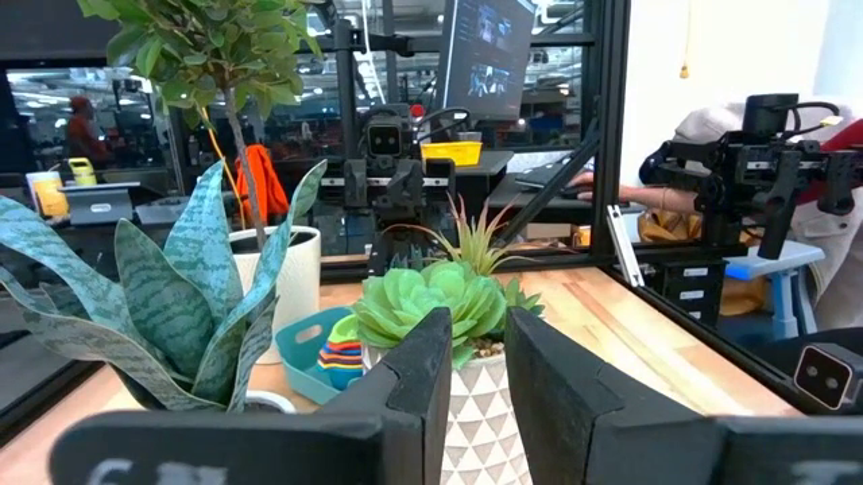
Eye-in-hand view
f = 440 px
Is the teal basket located at (301, 338) less than 25 inches from the gripper's fingertips? Write 1 for yes and 0 for no.
Answer: 1
